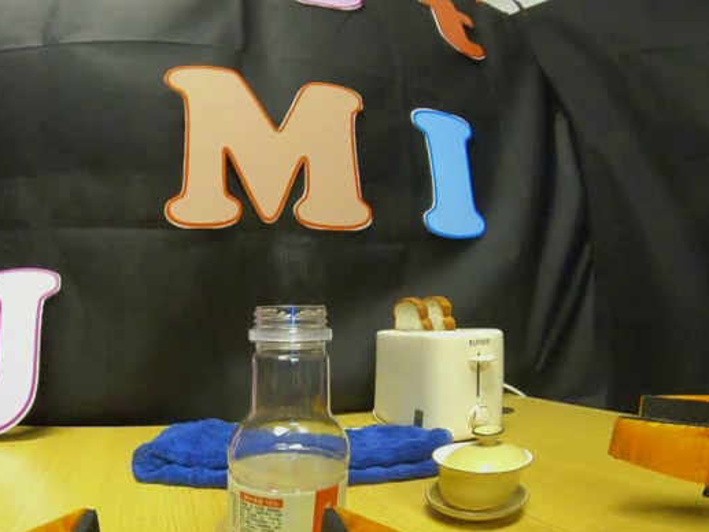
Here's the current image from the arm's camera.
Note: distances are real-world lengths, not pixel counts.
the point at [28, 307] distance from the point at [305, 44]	30 inches
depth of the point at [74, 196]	22 inches
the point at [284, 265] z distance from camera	27 inches
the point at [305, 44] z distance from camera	31 inches
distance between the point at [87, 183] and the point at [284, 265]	14 inches
